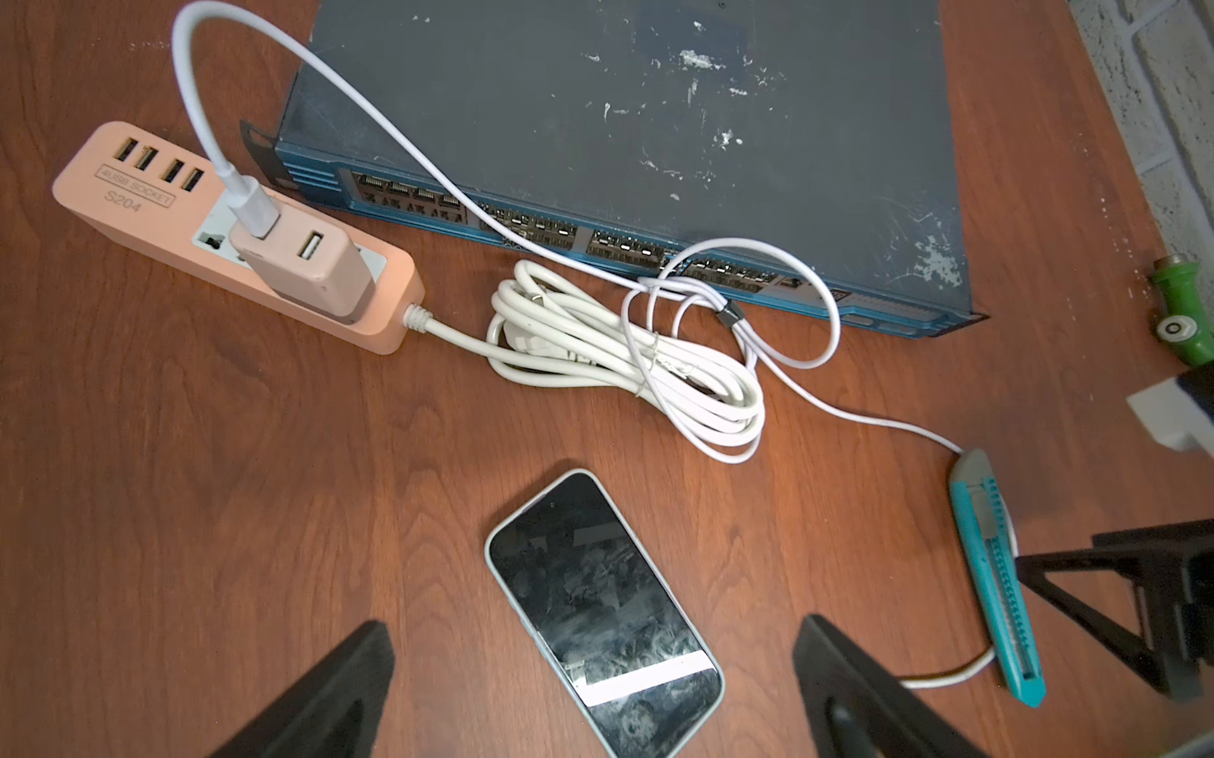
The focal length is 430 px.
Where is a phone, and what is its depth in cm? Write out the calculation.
Location: (621, 645)
Edge pixels: (548, 660), (665, 583)
Size in the image = √((665 − 548)² + (660 − 583)²) = 140 px
True size ≈ 7.4 cm
Depth = focal length × true size ÷ size in the image = 430 × 7.4 ÷ 140 = 22.7 cm
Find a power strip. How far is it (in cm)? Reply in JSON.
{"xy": [136, 185], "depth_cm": 20.4}
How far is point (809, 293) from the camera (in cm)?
29.1
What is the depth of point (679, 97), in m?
0.267
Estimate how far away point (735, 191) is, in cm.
26.3
